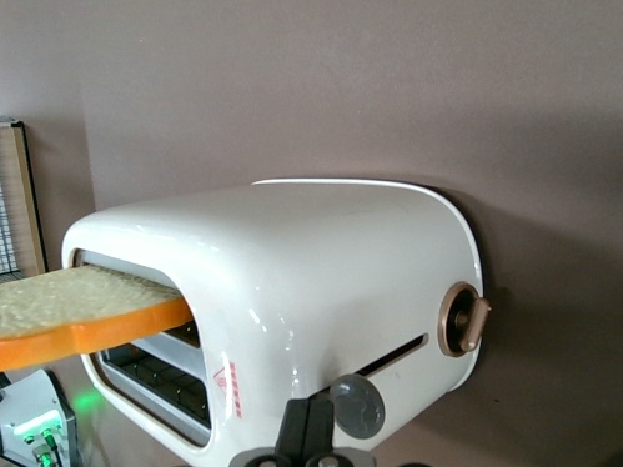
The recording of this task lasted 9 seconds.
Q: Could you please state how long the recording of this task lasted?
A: The recording lasted 9 seconds.
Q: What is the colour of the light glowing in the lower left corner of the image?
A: The light is green.
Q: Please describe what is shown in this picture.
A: The picture shows a glossy white toaster with a slice of bread, apparently a toy, protruding from one of its slots, while the dark tip of a gripper is near its round grey lever.
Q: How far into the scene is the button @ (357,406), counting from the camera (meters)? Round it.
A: 0.17 m
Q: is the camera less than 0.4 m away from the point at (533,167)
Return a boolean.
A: true
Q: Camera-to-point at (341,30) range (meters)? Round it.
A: 0.33 m
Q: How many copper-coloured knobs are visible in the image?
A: There is one copper-coloured knob.
